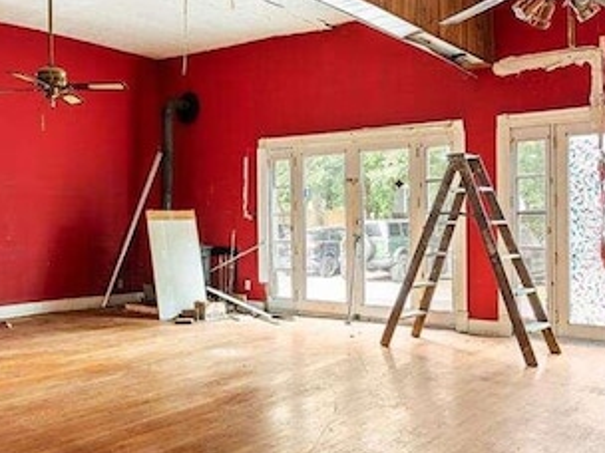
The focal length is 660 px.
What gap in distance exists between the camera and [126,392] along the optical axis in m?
4.40

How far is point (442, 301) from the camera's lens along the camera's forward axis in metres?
7.17

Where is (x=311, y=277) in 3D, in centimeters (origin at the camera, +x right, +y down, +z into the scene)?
(9, 63, 810)

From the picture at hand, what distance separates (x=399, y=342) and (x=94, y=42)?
214 inches

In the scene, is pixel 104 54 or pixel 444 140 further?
pixel 104 54

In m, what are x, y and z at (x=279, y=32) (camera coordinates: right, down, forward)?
(-0.30, -2.35, 8.10)

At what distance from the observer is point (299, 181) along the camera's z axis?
26.7ft

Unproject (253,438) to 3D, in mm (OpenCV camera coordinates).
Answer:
(-268, 1144, 3520)

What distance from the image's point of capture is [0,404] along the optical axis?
408 centimetres

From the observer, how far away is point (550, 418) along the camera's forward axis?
393 cm

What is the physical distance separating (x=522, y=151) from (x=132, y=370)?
4249 millimetres

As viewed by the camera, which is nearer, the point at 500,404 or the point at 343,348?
the point at 500,404

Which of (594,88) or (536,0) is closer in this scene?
(536,0)

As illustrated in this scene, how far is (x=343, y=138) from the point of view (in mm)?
7707

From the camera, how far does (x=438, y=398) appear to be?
433 centimetres

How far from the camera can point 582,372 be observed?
5.11 meters

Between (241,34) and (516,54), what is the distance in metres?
3.31

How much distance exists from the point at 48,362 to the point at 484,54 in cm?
487

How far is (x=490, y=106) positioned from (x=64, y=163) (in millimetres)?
5081

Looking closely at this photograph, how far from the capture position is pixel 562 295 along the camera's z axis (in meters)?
6.44

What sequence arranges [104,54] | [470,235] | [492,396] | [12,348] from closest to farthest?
[492,396] < [12,348] < [470,235] < [104,54]

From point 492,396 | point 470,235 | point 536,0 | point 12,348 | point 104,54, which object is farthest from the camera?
point 104,54

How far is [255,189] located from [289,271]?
1.14m
